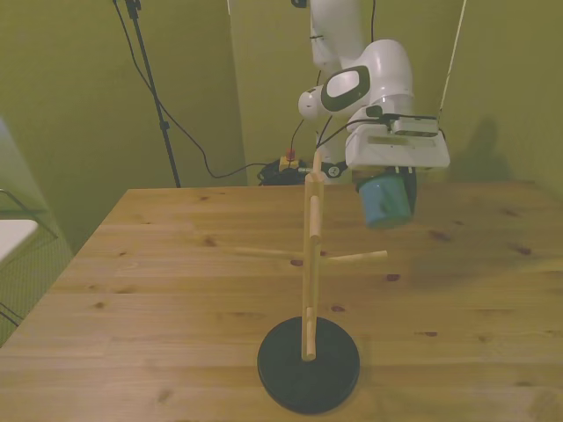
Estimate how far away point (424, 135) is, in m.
0.65
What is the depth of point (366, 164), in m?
0.64
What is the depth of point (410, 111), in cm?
62.3
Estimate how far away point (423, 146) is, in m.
0.64
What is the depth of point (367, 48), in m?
0.68
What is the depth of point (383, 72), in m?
0.64
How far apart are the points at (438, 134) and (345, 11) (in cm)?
35.0
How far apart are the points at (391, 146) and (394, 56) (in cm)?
17.1
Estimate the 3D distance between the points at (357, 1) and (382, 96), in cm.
26.2
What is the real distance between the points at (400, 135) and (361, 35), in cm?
30.5
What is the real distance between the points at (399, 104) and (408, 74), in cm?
7.4
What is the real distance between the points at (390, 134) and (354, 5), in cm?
32.6
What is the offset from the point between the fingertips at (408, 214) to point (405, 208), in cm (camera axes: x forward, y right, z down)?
-0.9, -0.8, -1.1
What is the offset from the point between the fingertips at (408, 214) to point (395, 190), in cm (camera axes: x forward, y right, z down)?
1.0, -2.0, -4.5
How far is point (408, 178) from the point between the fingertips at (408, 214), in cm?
6.5
